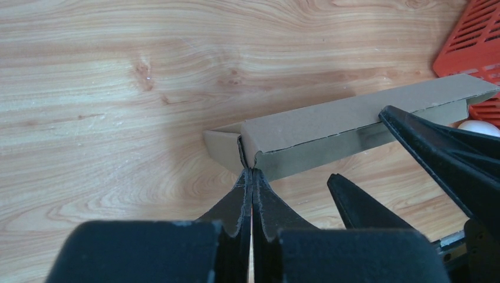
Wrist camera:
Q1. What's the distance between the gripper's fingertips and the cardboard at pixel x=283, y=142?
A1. about 2.6 centimeters

